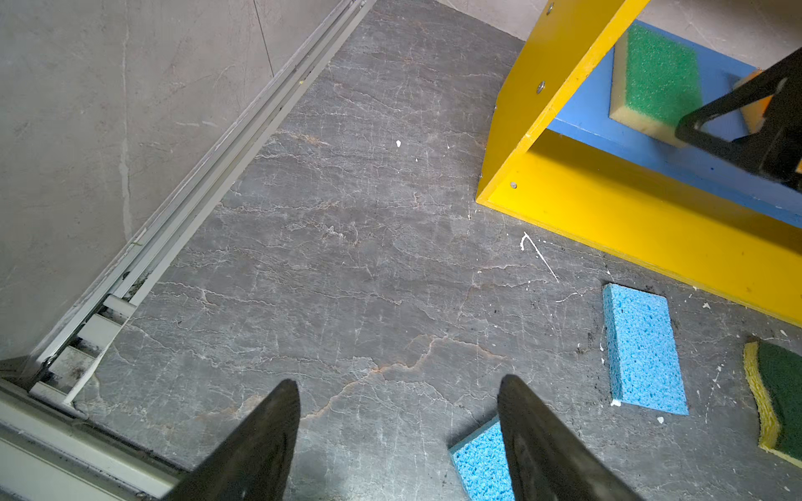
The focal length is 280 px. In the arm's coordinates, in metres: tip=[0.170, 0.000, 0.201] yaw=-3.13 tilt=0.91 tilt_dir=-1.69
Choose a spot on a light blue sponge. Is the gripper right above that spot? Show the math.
Light blue sponge: at (644, 362)
Going straight down, the gripper lands at: (365, 385)
Error right in the picture ~ 0.301 m
Error up in the picture ~ 0.017 m
Picture right, in the arm's axes = (cos(yaw), sin(yaw)) = (cos(-3.13), sin(-3.13)) = (-1.000, -0.012)
Picture up, in the arm's axes = (-sin(yaw), cos(yaw)) = (0.012, -1.000)
Move = error right * picture right + error up * picture up = 0.301 * (-1.000, -0.012) + 0.017 * (0.012, -1.000) = (-0.301, -0.021) m
Goal = tip + move = (0.170, 0.000) + (-0.301, -0.021) = (-0.131, -0.021) m
Distance to move = sqrt((-0.301)**2 + (-0.021)**2) = 0.302 m
Lined up (within 0.02 m)? 0.302 >= 0.02, so no
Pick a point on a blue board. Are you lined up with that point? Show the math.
Blue board: at (583, 122)
Going straight down, the gripper lands at: (365, 385)
Error right in the picture ~ 0.174 m
Error up in the picture ~ 0.193 m
Picture right, in the arm's axes = (cos(yaw), sin(yaw)) = (cos(-3.13), sin(-3.13)) = (-1.000, -0.012)
Picture up, in the arm's axes = (-sin(yaw), cos(yaw)) = (0.012, -1.000)
Move = error right * picture right + error up * picture up = 0.174 * (-1.000, -0.012) + 0.193 * (0.012, -1.000) = (-0.172, -0.195) m
Goal = tip + move = (0.170, 0.000) + (-0.172, -0.195) = (-0.002, -0.195) m
Distance to move = sqrt((-0.172)**2 + (-0.195)**2) = 0.260 m
Lined up (within 0.02 m)? 0.260 >= 0.02, so no
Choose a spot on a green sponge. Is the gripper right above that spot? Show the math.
Green sponge: at (656, 94)
Going straight down, the gripper lands at: (365, 385)
Error right in the picture ~ 0.235 m
Error up in the picture ~ 0.213 m
Picture right, in the arm's axes = (cos(yaw), sin(yaw)) = (cos(-3.13), sin(-3.13)) = (-1.000, -0.012)
Picture up, in the arm's axes = (-sin(yaw), cos(yaw)) = (0.012, -1.000)
Move = error right * picture right + error up * picture up = 0.235 * (-1.000, -0.012) + 0.213 * (0.012, -1.000) = (-0.232, -0.216) m
Goal = tip + move = (0.170, 0.000) + (-0.232, -0.216) = (-0.062, -0.216) m
Distance to move = sqrt((-0.232)**2 + (-0.216)**2) = 0.317 m
Lined up (within 0.02 m)? 0.317 >= 0.02, so no
